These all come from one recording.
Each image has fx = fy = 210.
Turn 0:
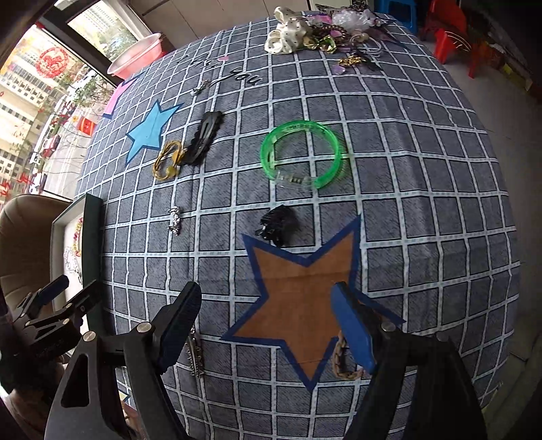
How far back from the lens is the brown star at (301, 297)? 0.169 meters.
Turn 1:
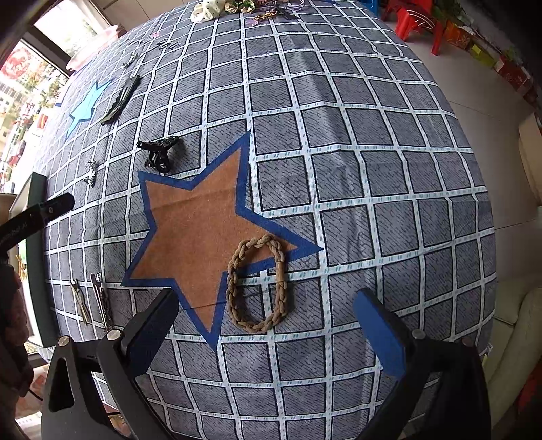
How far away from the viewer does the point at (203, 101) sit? 0.161 meters.
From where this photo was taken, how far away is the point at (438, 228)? 0.122 meters.
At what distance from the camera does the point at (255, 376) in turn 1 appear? 0.128 meters.
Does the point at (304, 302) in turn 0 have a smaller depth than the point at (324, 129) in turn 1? No.
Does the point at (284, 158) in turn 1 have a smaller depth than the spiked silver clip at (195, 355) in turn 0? Yes.
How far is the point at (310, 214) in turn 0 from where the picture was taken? 0.181 meters.
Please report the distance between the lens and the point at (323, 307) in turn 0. 0.163 meters.
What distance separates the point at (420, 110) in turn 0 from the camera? 0.165 meters.
